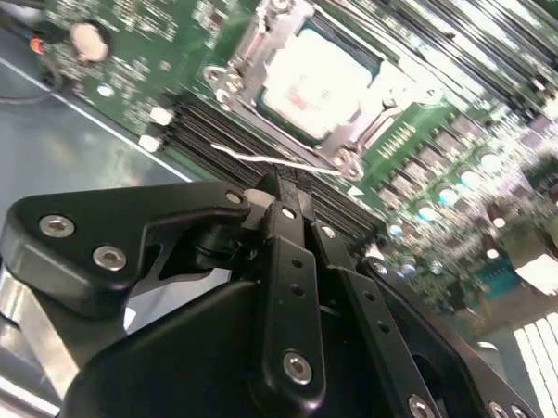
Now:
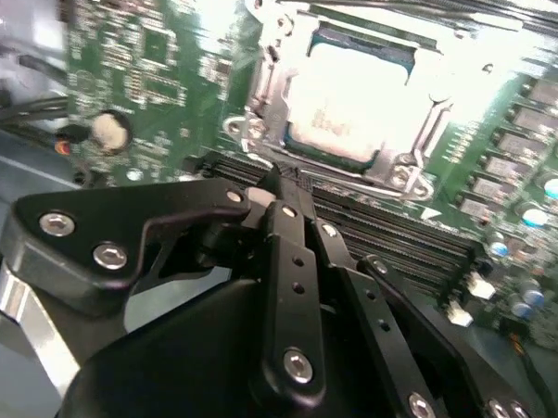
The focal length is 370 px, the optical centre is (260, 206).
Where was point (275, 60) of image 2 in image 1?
[267, 30]
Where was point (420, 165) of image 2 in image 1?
[359, 153]
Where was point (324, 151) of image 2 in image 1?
[286, 120]
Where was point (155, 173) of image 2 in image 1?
[126, 95]
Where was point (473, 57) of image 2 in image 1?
[423, 80]
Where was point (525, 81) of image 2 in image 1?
[452, 110]
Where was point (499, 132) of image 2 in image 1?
[422, 143]
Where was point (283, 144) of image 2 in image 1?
[254, 103]
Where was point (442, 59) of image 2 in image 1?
[400, 75]
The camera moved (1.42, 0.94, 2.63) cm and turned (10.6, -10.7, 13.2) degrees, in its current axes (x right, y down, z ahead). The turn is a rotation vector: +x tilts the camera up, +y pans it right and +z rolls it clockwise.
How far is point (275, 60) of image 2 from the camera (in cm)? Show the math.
In image 1: (267, 30)
Lens distortion: small
Corrected for the turn = (267, 30) rotated by (-10.6, 10.7, -13.2) degrees = (303, 101)
Shift in y = 101 - 60 = 41 px
Pixels from centre = 101 - 206 = -105 px
Depth = (focal length * move down - pixels from centre * move ahead) / shift = (370 * 0.94 - (-105) * 2.63) / 41 = (347.8 - (-276.15)) / 41 = 623.95 / 41 = 15.2 cm
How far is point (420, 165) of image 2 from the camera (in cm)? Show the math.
In image 1: (359, 153)
Lens distortion: small
Corrected for the turn = (359, 153) rotated by (-10.6, 10.7, -13.2) degrees = (427, 190)
Shift in y = 190 - 165 = 25 px
Pixels from centre = 190 - 206 = -16 px
Depth = (focal length * move down - pixels from centre * move ahead) / shift = (370 * 0.94 - (-16) * 2.63) / 25 = (347.8 - (-42.08)) / 25 = 389.88 / 25 = 15.6 cm
